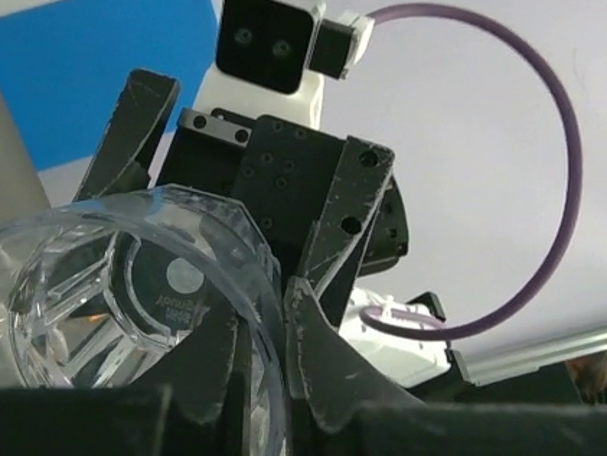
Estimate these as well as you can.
<question>Estimate depth: the surface at <186, 42>. Measure in cm.</question>
<answer>Approximately 72.4 centimeters.</answer>
<question>The surface at <343, 192> further away than the surface at <139, 393>? Write 1 for yes and 0 for no.</question>
<answer>1</answer>
<question>how far behind the surface at <261, 0>, depth-wise, is the surface at <454, 121> (cm)?</question>
<answer>Approximately 56.0 centimeters.</answer>
<question>How far into the scene is the surface at <258, 93>, counting from the camera (cm)?</question>
<answer>Approximately 26.2 centimeters.</answer>
<question>Depth reading at the surface at <604, 28> (cm)?</question>
<answer>Approximately 76.5 centimeters.</answer>
<question>Using depth, how far is the surface at <604, 28> from the surface at <186, 42> (cm)?</question>
<answer>Approximately 55.4 centimeters.</answer>
<question>distance from the surface at <261, 0> to the surface at <258, 93> (cm)?</question>
<answer>Approximately 4.2 centimeters.</answer>
